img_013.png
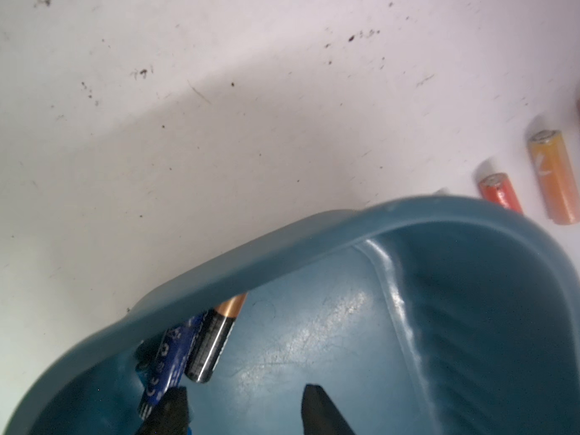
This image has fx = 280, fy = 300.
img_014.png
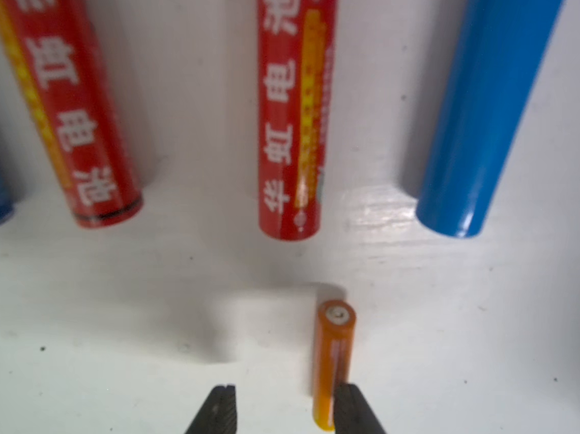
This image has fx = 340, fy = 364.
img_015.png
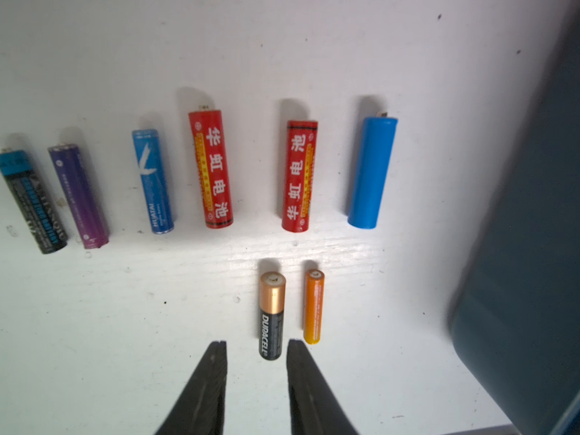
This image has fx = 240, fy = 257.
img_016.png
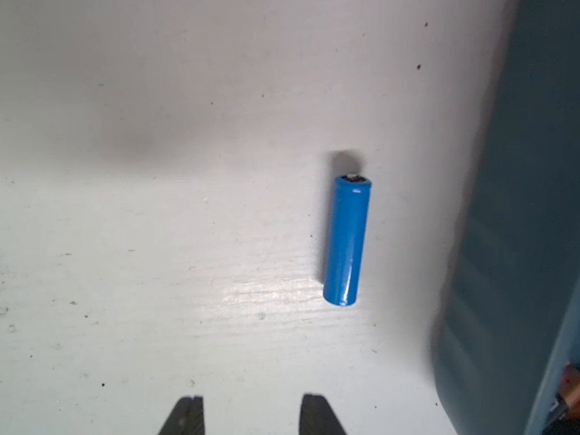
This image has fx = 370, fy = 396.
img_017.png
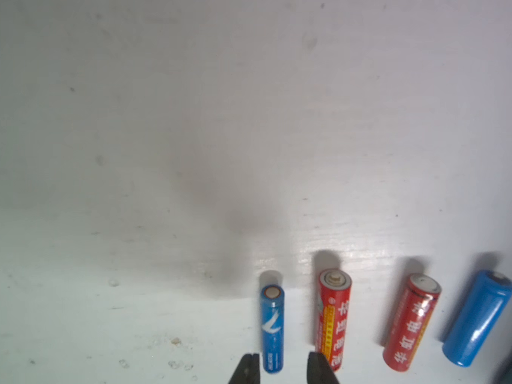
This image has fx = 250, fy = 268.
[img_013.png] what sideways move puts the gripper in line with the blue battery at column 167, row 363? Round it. left 0.03 meters
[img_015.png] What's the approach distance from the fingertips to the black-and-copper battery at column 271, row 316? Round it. 0.03 meters
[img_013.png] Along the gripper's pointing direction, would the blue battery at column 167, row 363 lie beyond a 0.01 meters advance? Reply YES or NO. YES
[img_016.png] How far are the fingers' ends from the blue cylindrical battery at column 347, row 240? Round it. 0.07 meters
